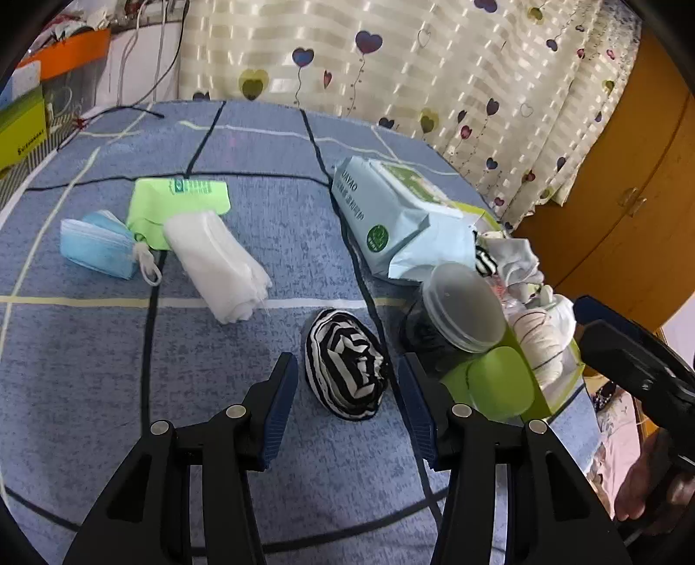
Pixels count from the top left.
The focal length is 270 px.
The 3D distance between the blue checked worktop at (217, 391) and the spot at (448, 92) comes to 78.7 centimetres.
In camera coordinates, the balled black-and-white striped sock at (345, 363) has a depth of 15.1 centimetres.
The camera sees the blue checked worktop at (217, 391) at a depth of 13.4 centimetres.
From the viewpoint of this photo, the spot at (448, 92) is 52.6 centimetres away.
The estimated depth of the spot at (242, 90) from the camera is 40.6 centimetres.
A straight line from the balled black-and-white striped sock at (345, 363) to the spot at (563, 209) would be 111.6 centimetres long.
